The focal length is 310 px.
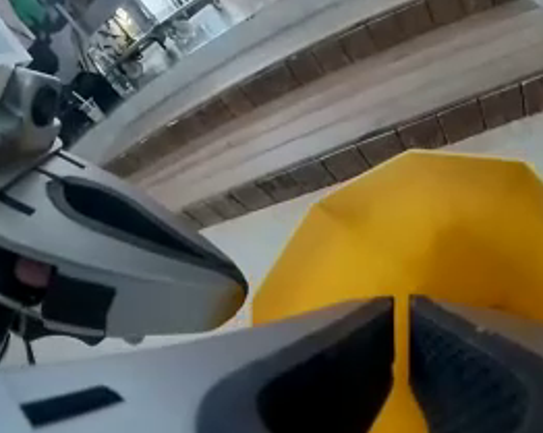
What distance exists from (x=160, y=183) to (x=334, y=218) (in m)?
0.944

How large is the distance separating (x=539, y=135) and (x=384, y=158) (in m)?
0.320

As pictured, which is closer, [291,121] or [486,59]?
[486,59]

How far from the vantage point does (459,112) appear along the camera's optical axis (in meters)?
0.477

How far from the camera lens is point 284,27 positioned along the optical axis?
1047mm

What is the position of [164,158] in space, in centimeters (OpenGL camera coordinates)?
(-40.8, 20.5, -123.7)

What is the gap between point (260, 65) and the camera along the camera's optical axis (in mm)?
915

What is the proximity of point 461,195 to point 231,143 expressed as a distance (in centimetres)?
79.7

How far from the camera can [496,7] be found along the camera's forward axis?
0.523m

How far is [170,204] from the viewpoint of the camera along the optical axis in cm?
95.6

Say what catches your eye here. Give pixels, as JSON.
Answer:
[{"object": "bin", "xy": [444, 226]}]

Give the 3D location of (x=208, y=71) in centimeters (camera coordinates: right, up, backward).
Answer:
(-29.4, 58.5, -128.6)

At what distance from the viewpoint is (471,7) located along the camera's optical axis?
1.822ft

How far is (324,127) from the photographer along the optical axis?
680 mm

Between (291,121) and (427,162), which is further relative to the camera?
(291,121)

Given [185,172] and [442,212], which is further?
[185,172]

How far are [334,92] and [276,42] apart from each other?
0.389m

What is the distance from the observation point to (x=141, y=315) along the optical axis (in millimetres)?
125
